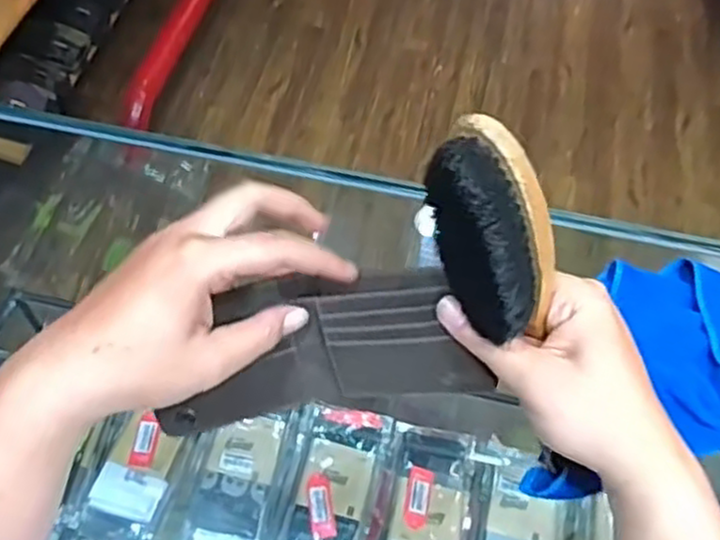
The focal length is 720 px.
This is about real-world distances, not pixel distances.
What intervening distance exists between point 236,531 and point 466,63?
6.907ft

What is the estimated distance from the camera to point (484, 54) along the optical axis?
104.17 inches

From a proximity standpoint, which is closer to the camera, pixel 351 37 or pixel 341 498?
pixel 341 498

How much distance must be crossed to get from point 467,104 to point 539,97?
265mm

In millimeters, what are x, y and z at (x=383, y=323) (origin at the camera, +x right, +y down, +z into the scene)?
(14, 32, 433)

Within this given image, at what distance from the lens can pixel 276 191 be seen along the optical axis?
1.382 feet

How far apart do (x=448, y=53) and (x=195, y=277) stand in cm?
244.9

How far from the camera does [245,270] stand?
383 mm

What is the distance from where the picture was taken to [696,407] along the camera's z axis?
51.2 cm

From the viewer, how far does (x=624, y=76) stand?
8.756ft

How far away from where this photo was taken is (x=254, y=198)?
1.348 feet

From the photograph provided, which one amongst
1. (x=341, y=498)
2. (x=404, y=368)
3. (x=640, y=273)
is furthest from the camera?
(x=341, y=498)

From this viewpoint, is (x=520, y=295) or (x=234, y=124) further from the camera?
(x=234, y=124)

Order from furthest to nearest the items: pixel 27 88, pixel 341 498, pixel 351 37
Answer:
pixel 351 37, pixel 27 88, pixel 341 498

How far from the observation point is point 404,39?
2.695 metres

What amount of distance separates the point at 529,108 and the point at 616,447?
2.250 meters

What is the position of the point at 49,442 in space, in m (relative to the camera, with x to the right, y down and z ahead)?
(-0.157, 0.087, 0.357)

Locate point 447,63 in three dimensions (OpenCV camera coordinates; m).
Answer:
(0.315, -0.746, 2.601)

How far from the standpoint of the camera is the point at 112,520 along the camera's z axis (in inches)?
33.02

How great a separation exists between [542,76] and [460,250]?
93.41 inches

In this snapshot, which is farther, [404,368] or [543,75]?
[543,75]

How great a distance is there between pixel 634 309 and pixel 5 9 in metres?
1.603

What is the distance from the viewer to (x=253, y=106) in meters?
2.444
